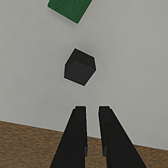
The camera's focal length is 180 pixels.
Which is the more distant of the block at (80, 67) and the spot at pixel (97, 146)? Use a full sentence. In this photo, of the block at (80, 67) and the spot at pixel (97, 146), the more distant one is the spot at pixel (97, 146).
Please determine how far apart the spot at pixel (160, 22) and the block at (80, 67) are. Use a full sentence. From the spot at pixel (160, 22) to the block at (80, 67) it is 20.6 centimetres.
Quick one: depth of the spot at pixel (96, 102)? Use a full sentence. The distance between the lens and the spot at pixel (96, 102) is 55.9 centimetres.
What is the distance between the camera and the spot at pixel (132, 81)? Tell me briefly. The spot at pixel (132, 81) sits 51.1 centimetres from the camera.
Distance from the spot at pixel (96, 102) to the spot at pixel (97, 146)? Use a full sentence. The Euclidean distance from the spot at pixel (97, 146) to the spot at pixel (96, 102) measures 146.0 centimetres.
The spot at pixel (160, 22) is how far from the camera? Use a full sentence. The range from the camera to the spot at pixel (160, 22) is 40.8 centimetres.
